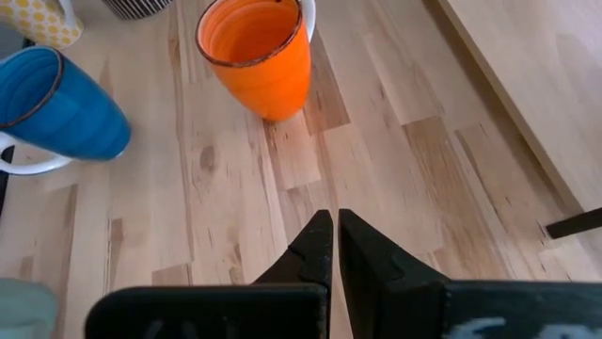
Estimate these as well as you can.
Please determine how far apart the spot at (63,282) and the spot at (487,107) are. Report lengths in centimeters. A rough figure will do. 44
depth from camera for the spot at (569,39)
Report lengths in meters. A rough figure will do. 0.25
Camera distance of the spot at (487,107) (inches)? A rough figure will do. 11
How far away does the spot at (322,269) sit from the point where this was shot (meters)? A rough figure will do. 0.06
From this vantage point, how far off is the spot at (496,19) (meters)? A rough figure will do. 0.27
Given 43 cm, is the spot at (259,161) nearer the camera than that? Yes.
